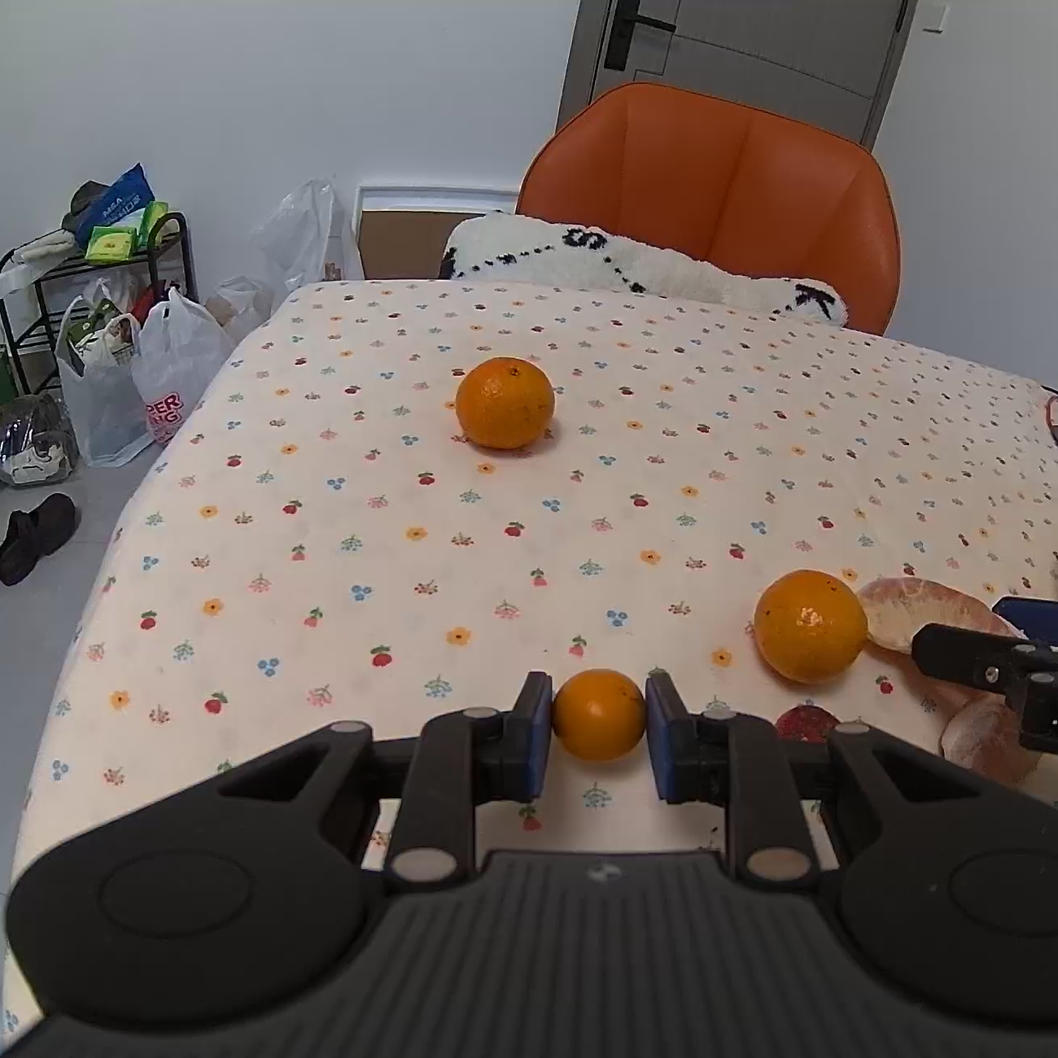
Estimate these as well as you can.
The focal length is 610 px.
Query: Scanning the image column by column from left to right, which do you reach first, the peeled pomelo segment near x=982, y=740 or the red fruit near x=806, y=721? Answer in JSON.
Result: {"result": "the red fruit"}
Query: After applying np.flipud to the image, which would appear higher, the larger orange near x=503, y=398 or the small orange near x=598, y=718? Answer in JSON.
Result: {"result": "the small orange"}
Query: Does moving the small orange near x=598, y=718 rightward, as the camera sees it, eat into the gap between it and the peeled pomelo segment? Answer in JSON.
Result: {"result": "yes"}
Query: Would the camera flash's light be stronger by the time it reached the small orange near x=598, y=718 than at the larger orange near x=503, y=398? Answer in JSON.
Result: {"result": "yes"}
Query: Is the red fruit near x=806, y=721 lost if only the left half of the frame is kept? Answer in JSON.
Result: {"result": "yes"}
